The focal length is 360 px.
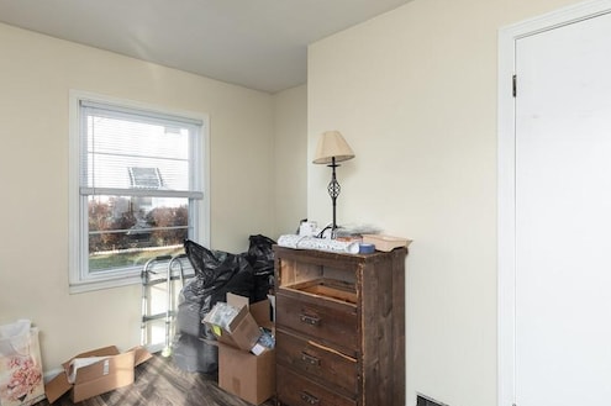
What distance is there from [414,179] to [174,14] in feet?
6.01

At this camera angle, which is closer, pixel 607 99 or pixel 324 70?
pixel 607 99

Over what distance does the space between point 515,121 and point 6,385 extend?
3.23 meters

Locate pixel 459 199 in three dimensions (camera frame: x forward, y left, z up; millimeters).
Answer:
(1921, -835, 21)

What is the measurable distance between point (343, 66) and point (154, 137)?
5.91 feet

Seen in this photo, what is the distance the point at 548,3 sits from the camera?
1635mm

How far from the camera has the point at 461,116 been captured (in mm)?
1913

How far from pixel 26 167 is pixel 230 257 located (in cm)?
156

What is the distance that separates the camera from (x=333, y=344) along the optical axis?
1.94m

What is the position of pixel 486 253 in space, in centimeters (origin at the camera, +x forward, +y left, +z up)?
(183, -94, -26)

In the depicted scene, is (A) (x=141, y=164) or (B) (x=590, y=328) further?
(A) (x=141, y=164)

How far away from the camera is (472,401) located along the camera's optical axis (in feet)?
6.18

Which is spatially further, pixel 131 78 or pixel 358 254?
pixel 131 78

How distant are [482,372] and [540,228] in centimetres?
80

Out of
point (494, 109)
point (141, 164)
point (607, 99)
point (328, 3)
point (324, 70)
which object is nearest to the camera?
point (607, 99)

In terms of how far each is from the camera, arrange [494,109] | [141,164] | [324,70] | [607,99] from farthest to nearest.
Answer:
[141,164] → [324,70] → [494,109] → [607,99]

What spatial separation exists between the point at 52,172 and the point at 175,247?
116cm

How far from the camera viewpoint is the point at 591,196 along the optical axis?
5.04ft

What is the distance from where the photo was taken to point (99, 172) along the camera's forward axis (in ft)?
9.40

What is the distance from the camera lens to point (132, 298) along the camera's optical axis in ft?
9.83

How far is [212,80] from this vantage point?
11.4 ft

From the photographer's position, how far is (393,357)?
204 cm

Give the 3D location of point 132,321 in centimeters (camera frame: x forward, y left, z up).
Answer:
(299, 145, -99)
